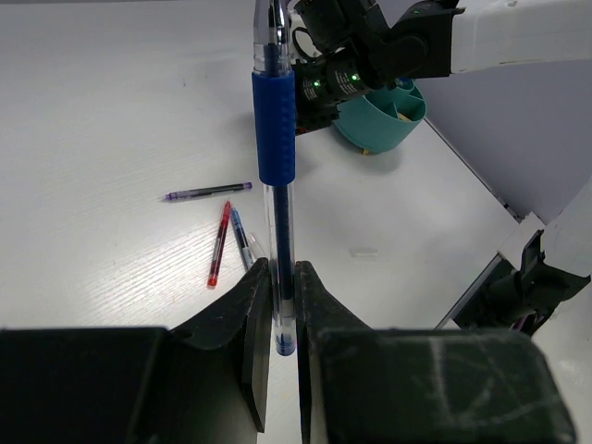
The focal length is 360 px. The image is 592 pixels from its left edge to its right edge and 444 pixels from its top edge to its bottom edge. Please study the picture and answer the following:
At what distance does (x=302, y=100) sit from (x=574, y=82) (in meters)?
0.51

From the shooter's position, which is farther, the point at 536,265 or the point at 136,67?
the point at 136,67

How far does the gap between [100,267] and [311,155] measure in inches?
13.41

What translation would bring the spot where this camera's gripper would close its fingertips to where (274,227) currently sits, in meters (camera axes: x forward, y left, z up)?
(-0.037, 0.002, 0.016)

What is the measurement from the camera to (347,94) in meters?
0.42

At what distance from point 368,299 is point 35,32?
22.41 inches

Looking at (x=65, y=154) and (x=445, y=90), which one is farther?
(x=445, y=90)

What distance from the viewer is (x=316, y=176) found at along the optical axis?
1.823ft

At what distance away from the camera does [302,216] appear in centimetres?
50.5

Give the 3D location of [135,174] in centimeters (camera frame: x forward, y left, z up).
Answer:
(43.4, 19.7, 6.4)

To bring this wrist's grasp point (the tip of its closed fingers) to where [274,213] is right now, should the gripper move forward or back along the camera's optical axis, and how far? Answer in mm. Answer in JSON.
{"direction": "back", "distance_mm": 40}

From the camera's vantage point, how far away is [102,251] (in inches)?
14.76

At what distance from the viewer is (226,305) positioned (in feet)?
0.31

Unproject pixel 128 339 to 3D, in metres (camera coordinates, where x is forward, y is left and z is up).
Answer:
(0.034, 0.016, -0.011)

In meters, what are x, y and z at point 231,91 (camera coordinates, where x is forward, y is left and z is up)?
(0.574, 0.107, 0.217)

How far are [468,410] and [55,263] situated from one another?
0.41 m

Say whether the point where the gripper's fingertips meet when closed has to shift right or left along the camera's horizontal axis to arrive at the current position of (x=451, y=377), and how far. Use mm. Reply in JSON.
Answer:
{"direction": "right", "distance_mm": 19}

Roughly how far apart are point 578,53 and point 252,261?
0.37 metres

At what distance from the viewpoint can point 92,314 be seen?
13.50 inches

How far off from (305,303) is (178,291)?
1.056 ft

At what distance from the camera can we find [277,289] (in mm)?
130

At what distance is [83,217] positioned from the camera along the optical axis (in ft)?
1.26

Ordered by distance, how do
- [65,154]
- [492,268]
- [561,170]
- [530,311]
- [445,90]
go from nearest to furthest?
[65,154]
[530,311]
[492,268]
[561,170]
[445,90]

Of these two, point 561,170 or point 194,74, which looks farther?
point 561,170

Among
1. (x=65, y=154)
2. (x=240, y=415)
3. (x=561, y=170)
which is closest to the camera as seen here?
(x=240, y=415)

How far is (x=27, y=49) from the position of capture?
460 mm

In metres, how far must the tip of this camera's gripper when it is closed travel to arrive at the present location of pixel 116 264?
0.29
